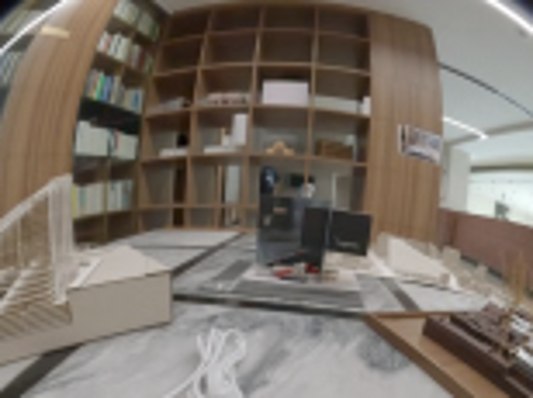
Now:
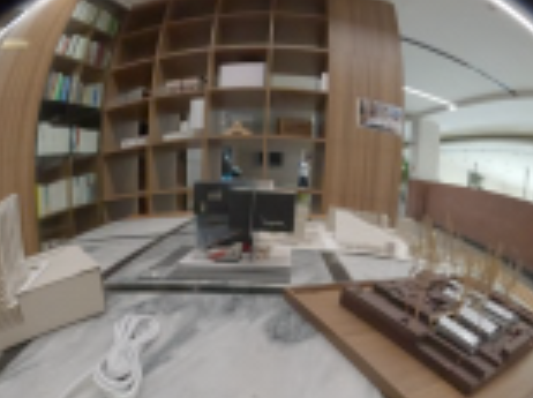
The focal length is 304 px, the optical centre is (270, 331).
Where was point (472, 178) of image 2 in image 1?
[499, 209]
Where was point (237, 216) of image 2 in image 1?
[310, 233]
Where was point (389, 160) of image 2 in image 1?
[427, 189]
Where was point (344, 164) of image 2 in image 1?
[384, 190]
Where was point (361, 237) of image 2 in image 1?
[415, 265]
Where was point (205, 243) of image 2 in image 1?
[266, 260]
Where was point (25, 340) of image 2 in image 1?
[73, 345]
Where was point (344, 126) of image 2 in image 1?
[385, 152]
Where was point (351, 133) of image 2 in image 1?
[392, 159]
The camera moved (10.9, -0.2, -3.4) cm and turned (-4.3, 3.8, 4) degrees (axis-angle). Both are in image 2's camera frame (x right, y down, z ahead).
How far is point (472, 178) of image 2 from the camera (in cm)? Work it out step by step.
Same point in image 1: (499, 209)
Lens distortion: too large to triangulate
Depth by eye: about 527.5 cm
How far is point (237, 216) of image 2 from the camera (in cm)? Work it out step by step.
Same point in image 1: (310, 233)
Lens distortion: too large to triangulate
Depth by eye: about 67.2 cm
